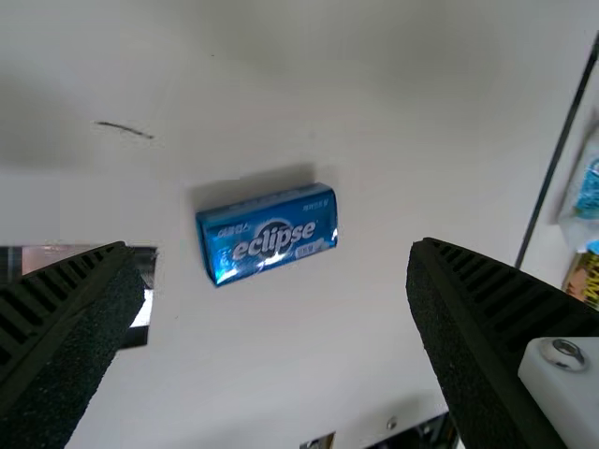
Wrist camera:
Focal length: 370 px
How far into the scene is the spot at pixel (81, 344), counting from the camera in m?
0.083
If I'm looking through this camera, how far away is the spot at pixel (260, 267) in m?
0.185
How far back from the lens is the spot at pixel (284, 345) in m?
0.249
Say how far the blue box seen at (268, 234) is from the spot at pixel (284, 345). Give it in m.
0.105
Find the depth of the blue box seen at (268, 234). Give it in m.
0.179
